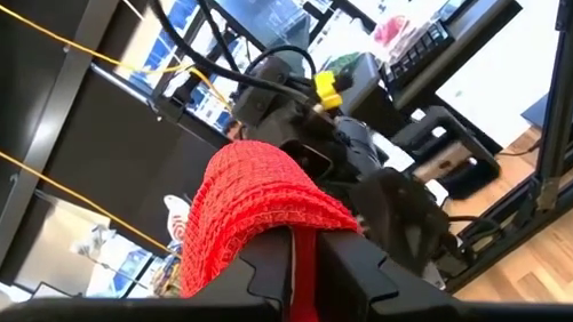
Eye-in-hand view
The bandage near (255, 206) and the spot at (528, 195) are fifty-six centimetres apart.
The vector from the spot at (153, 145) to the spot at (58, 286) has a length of two hundred thirty-six centimetres.
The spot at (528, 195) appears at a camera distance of fifty-three centimetres.
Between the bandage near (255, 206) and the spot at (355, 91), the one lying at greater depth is the spot at (355, 91).
